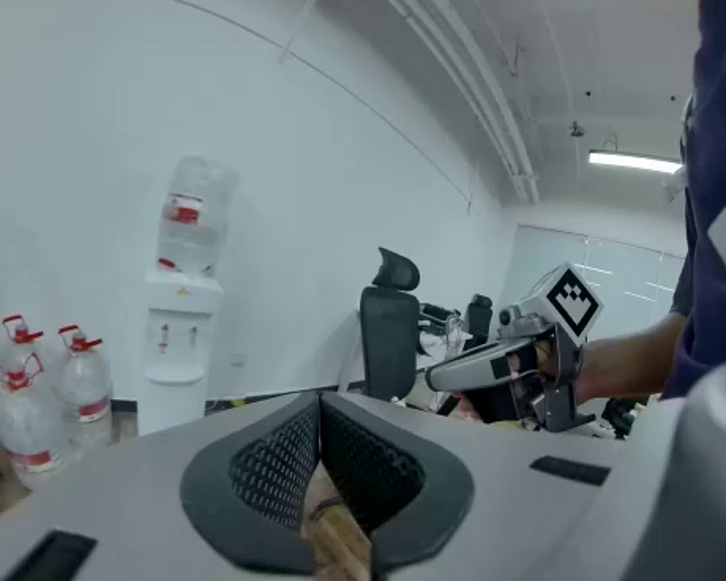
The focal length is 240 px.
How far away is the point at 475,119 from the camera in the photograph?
2.443m

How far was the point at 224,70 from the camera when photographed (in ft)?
2.437

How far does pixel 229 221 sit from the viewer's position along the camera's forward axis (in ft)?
3.297

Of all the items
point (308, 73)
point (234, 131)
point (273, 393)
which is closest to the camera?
point (234, 131)

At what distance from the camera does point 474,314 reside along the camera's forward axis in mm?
3167

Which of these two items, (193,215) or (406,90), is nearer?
(193,215)

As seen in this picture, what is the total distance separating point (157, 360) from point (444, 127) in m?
2.809

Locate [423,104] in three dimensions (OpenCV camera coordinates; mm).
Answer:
(598, -1607, 1767)

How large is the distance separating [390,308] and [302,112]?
1.156 meters

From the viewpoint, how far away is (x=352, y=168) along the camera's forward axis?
4.686 ft

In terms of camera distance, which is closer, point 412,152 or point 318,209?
point 318,209

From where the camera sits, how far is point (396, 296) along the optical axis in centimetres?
110.3

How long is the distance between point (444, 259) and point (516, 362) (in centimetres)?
245.0

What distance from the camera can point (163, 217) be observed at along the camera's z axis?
26.31 inches

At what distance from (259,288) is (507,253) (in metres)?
3.821

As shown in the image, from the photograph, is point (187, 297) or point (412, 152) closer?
point (187, 297)

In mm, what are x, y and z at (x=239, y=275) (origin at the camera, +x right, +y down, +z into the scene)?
(-633, -72, 1111)

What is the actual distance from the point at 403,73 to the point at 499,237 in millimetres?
2973

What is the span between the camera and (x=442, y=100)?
6.349 ft

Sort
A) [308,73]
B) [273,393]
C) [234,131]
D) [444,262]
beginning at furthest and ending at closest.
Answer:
[444,262] > [273,393] > [308,73] > [234,131]

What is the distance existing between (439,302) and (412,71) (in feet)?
7.518

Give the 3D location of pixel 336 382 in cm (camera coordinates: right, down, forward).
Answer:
(-19.6, 75.7, 188.4)

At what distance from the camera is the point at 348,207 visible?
1.483m
